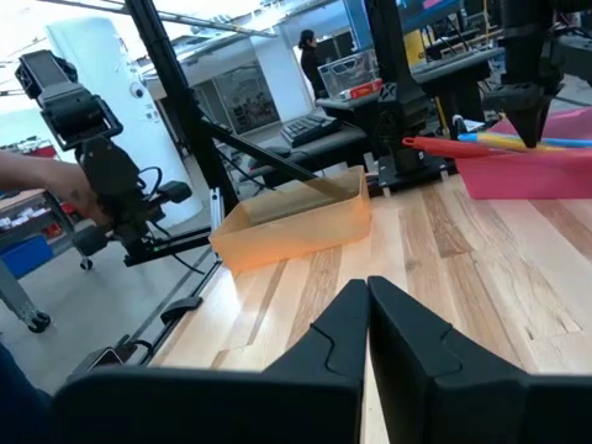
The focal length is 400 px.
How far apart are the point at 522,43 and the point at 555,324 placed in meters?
0.33

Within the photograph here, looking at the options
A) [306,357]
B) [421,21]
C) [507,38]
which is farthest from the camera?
[421,21]

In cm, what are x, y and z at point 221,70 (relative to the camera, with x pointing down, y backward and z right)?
(-190.5, -512.3, -93.0)

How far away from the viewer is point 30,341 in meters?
3.16

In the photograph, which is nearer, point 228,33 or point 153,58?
point 153,58

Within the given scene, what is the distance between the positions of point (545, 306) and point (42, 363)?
3151 mm

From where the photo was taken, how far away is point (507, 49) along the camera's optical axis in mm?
460

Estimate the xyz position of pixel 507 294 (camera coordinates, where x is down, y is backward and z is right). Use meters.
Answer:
(0.070, -0.367, 0.204)

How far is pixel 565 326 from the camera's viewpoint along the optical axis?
30.5 centimetres

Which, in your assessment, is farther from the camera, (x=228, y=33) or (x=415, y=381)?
(x=228, y=33)

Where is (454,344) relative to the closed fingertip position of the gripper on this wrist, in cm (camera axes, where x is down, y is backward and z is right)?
(0.2, 4.3, 0.7)

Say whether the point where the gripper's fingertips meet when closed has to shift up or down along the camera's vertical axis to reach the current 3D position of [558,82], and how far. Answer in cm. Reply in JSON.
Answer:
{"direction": "up", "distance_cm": 19.1}

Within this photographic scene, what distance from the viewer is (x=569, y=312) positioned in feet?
1.03

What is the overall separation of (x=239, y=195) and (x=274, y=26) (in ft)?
15.82

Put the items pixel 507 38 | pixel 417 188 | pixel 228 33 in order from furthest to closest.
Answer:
pixel 228 33 → pixel 417 188 → pixel 507 38

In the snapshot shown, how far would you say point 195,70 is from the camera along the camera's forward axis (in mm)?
5117

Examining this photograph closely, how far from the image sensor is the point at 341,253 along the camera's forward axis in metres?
0.59

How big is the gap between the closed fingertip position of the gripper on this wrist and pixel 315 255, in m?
0.51

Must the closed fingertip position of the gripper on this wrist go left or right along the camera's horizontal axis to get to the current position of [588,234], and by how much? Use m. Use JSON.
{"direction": "right", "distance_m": 0.295}

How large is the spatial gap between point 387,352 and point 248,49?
5.50 meters

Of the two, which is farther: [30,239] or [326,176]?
[30,239]

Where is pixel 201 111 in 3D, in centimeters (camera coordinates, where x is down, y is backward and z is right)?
(-21.0, -77.8, -17.8)

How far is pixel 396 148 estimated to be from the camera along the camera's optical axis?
2.363ft

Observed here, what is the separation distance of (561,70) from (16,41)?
5.44m

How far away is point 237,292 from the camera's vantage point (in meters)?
0.60

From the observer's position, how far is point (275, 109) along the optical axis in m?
5.22

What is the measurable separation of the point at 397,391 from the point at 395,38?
675 mm
